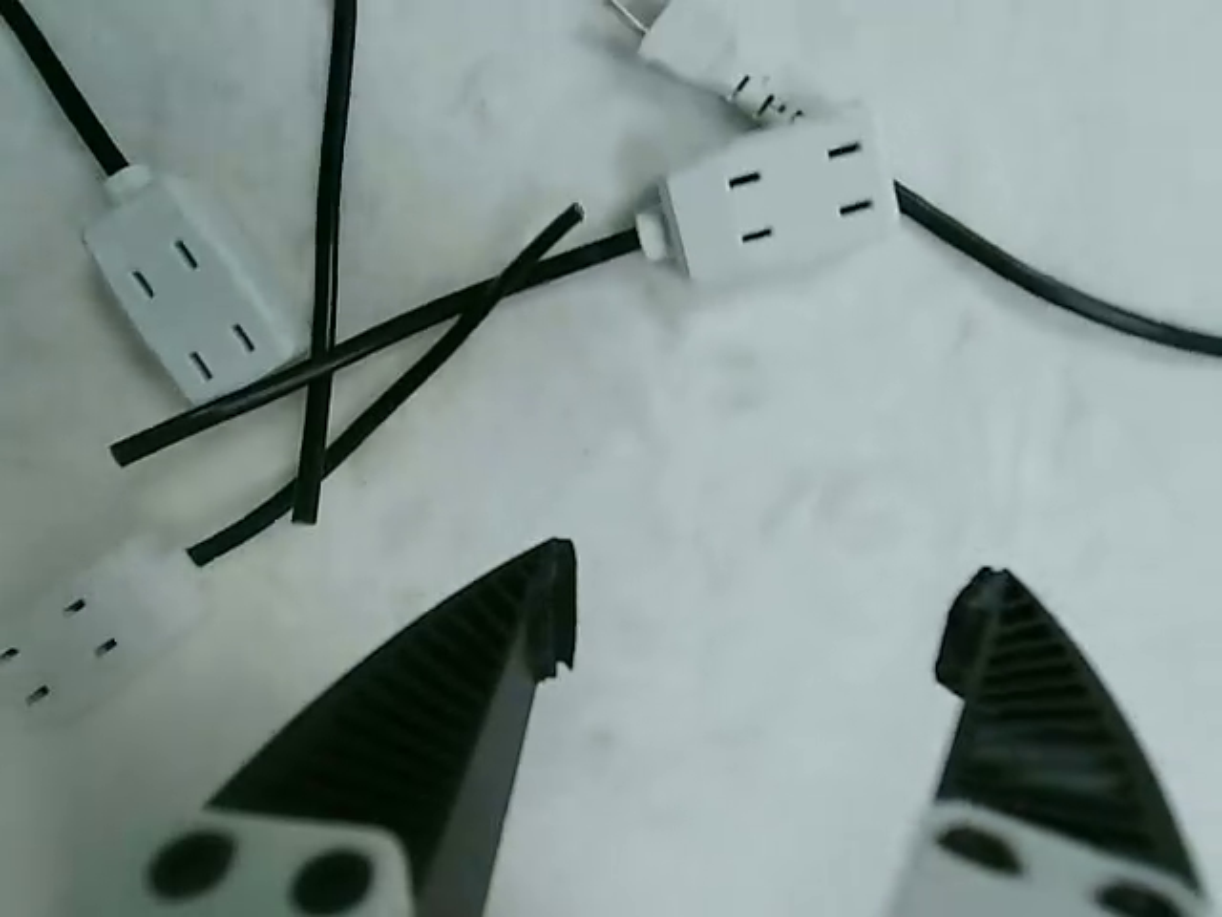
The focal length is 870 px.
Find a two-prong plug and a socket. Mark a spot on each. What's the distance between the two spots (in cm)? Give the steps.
Two-prong plug: pixel (711, 46), depth ≈ 19.3 cm
Socket: pixel (783, 191), depth ≈ 18.5 cm
Gap across the image ≈ 3.7 cm
Depth gap = 19.3 - 18.5 = 0.8 cm
Straight-line distance = √(gap across the image² + depth gap²) = √(3.7² + 0.8²) = 3.8 cm
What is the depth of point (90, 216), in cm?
22.0
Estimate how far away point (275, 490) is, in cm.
23.1
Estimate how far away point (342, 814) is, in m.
0.081
